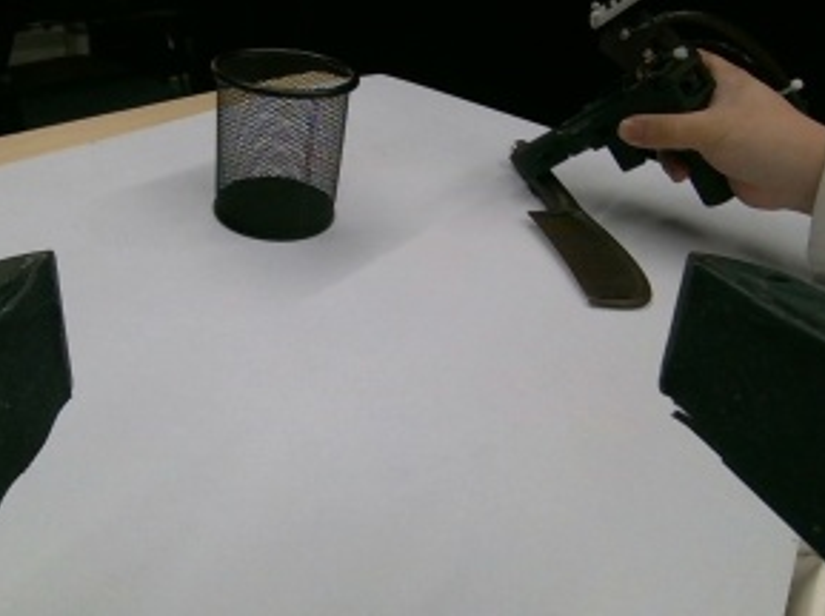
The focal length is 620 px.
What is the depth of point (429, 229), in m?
0.435
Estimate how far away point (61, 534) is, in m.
0.216
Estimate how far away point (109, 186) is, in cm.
43.9
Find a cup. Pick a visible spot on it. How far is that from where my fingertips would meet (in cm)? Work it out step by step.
Where the fingertips would meet: pixel (378, 314), depth ≈ 11.4 cm
Cup: pixel (289, 169), depth ≈ 37.3 cm
Forward = object depth - fingertip depth = 37.3 - 11.4 = 25.9 cm
Right of the fingertips ≈ -3.1 cm
Down from the fingertips ≈ -7.0 cm
Distance = √(forward² + right² + down²) = √(25.9² + (-3.1)² + (-7.0)²) = 27.0 cm
